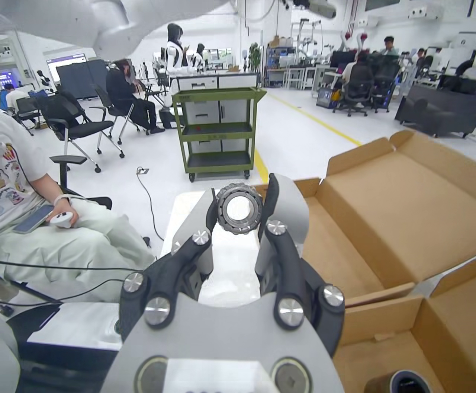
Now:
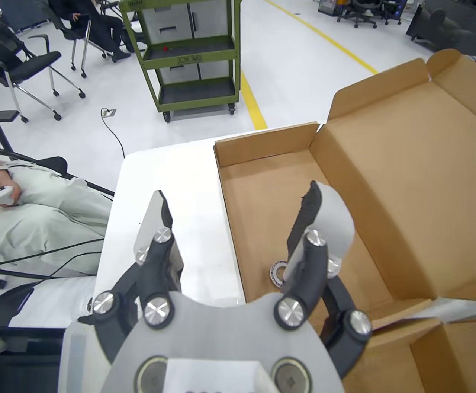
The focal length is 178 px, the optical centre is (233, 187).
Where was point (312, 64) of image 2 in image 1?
[314, 144]
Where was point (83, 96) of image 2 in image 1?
[122, 157]
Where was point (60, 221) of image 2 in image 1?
[107, 245]
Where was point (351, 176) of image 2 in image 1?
[346, 210]
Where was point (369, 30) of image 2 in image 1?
[361, 118]
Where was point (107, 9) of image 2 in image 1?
[149, 96]
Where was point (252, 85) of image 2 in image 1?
[264, 158]
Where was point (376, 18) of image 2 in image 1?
[367, 108]
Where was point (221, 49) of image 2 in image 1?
[241, 131]
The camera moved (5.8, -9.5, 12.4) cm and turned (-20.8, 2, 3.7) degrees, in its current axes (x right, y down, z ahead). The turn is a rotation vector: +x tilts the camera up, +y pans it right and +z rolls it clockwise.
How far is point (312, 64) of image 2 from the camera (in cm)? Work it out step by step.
In image 1: (314, 144)
Lens distortion: too large to triangulate
Depth ~ 180.6 cm
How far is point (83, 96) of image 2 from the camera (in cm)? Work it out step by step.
In image 1: (122, 157)
Lens distortion: too large to triangulate
Depth ~ 180.8 cm
